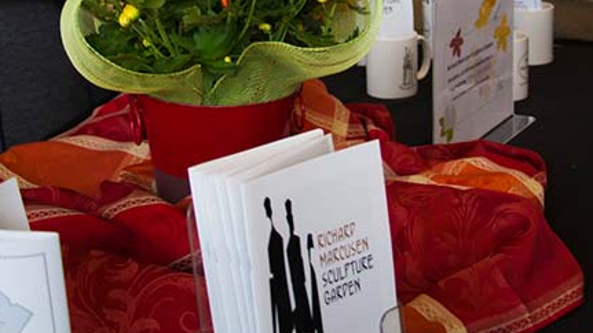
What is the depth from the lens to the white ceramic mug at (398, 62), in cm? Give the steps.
Edge pixels: (399, 37), (399, 99)
True size parallel to the image plane ~ 9.6 cm
Size in pixels = 99 - 37 = 62 px
Focal length ~ 1110 px
Distance from the camera = focal length * true size / size in pixels = 1110 * 9.6 / 62 = 171.9 cm
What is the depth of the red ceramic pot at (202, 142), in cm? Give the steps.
Edge pixels: (136, 99), (295, 98)
True size parallel to the image plane ~ 16.8 cm
Size in pixels = sqrt((295 - 136)**2 + (99 - 98)**2) = 159 px
Distance from the camera = focal length * true size / size in pixels = 1110 * 16.8 / 159 = 117.3 cm
